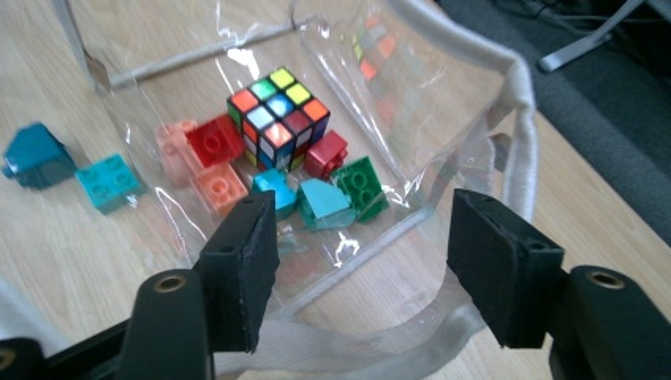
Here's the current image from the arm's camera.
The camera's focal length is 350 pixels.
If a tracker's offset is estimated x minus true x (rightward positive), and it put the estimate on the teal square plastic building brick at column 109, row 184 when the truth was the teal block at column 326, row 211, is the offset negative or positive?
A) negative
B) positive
A)
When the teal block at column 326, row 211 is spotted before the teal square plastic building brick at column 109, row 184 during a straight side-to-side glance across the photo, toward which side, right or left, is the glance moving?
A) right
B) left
B)
